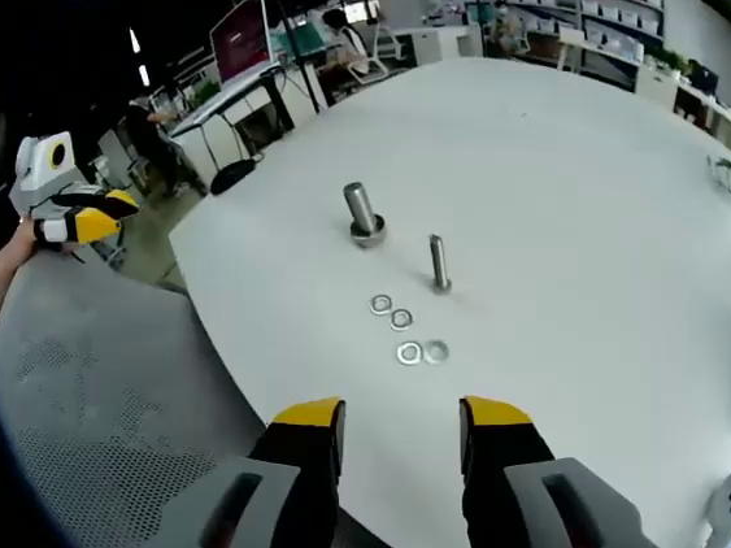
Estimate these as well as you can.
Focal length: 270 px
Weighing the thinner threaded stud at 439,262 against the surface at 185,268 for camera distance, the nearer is the thinner threaded stud at 439,262.
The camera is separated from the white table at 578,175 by 10 inches.
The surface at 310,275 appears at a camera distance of 11 inches.
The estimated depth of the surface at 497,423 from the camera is 3 inches.
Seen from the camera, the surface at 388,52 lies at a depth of 109 inches.
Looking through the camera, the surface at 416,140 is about 16 inches away.
